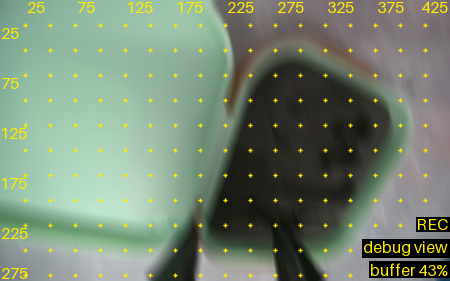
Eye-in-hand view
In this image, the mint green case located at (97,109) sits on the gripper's left.
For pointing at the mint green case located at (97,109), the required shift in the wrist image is up.
